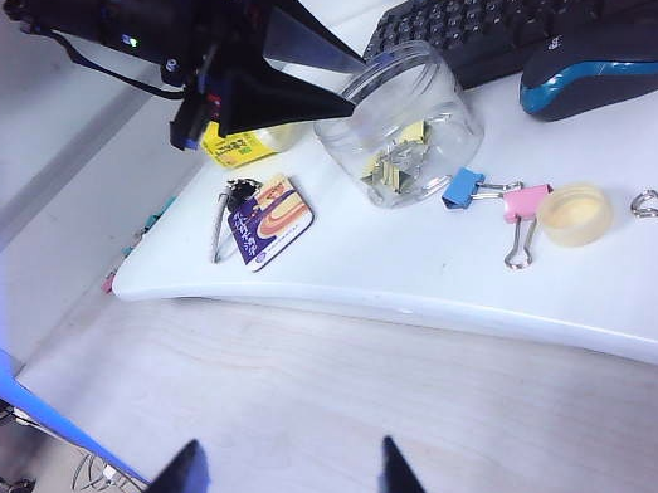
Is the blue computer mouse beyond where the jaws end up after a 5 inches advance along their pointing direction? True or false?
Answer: true
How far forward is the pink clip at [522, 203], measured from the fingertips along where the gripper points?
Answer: Approximately 8.2 inches.
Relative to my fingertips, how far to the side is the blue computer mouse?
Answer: 5.6 inches right, roughly.
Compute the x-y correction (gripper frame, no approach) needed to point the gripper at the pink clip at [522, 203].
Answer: Go 3.8 inches right and 2.7 inches down.
